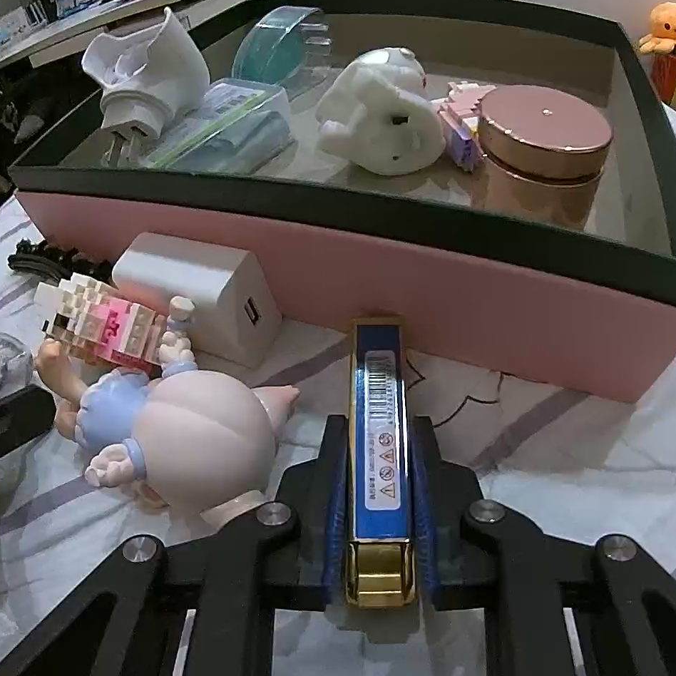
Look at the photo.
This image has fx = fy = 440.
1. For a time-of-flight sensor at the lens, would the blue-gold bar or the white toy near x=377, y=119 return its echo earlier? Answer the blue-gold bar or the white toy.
the blue-gold bar
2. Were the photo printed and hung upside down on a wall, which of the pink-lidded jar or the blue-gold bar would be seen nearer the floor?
the pink-lidded jar
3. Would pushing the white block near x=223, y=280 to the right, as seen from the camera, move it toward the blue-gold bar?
yes
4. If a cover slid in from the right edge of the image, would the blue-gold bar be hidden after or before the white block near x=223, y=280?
before
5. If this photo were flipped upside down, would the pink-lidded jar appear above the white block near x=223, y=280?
no
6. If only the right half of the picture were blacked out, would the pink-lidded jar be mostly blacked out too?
yes
